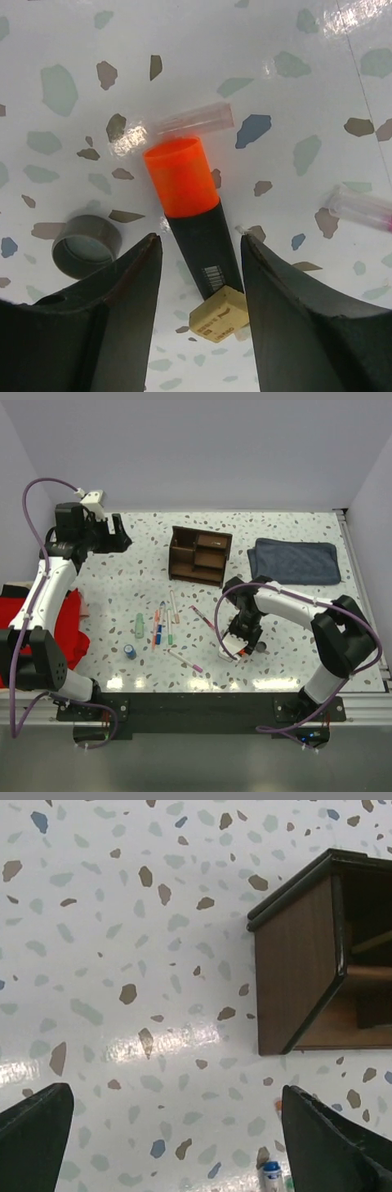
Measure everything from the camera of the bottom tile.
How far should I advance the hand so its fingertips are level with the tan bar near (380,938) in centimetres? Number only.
19.1
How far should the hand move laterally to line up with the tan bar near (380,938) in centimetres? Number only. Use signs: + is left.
-15.5
